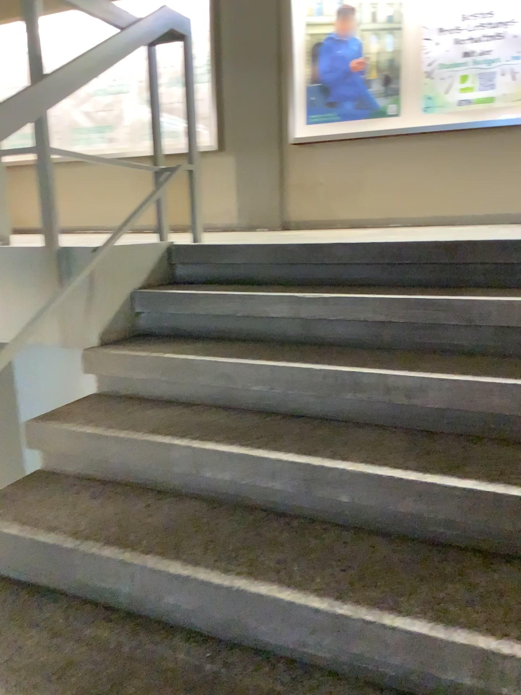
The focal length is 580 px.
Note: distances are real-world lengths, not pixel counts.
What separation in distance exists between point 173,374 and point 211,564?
2.28ft

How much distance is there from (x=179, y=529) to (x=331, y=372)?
575 millimetres

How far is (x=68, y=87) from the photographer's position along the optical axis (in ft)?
5.71

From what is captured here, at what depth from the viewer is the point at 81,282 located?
185 centimetres

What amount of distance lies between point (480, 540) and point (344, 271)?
1.13 m

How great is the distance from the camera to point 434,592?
45.1 inches

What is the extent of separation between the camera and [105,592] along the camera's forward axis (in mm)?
1355

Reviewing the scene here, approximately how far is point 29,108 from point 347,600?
152 cm

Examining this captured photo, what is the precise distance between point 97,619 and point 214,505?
381mm

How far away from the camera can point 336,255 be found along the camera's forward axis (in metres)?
2.25

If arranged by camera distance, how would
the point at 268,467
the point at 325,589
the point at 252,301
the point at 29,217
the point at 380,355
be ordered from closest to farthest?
the point at 325,589, the point at 268,467, the point at 380,355, the point at 252,301, the point at 29,217

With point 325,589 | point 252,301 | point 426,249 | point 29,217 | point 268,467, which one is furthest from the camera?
point 29,217

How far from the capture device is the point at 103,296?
2.02m

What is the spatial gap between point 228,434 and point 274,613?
0.54 meters

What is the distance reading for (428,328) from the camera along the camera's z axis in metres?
1.76

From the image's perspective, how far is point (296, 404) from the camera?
1.68 m

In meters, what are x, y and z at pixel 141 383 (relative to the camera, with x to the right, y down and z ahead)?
(-0.38, 0.14, 1.88)

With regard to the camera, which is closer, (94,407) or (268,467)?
(268,467)

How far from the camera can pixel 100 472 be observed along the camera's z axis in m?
1.71

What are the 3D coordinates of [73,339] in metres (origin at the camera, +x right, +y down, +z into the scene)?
(-0.62, 0.00, 1.94)

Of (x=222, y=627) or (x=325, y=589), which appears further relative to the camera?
(x=222, y=627)

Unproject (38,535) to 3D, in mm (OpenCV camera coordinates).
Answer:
(-534, 470, 1391)

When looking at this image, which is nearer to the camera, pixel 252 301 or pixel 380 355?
pixel 380 355
